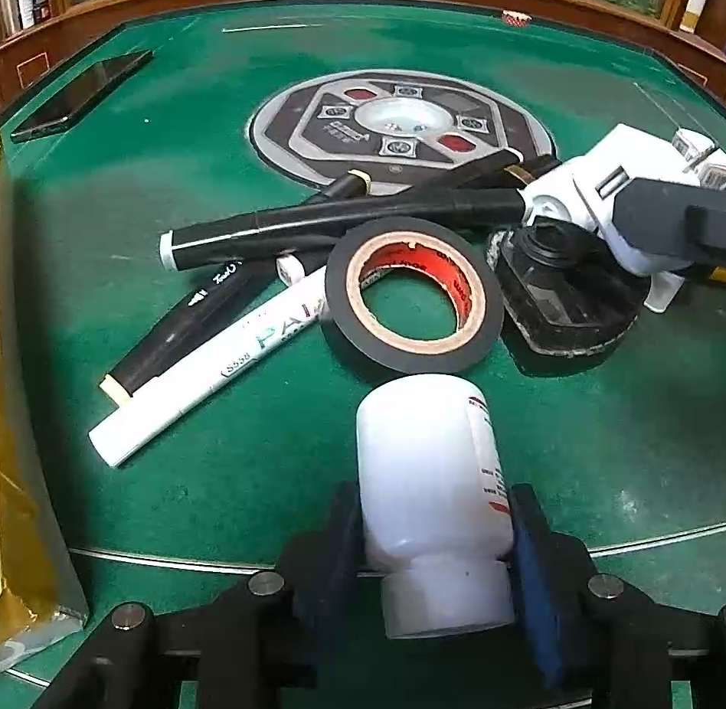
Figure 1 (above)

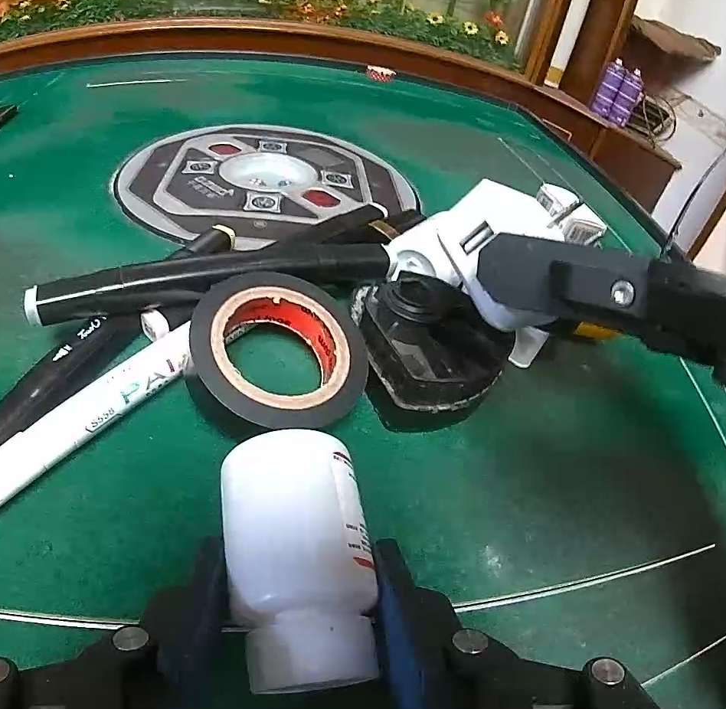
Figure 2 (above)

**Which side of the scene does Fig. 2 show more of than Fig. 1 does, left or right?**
Right.

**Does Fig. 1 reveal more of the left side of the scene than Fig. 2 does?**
Yes.

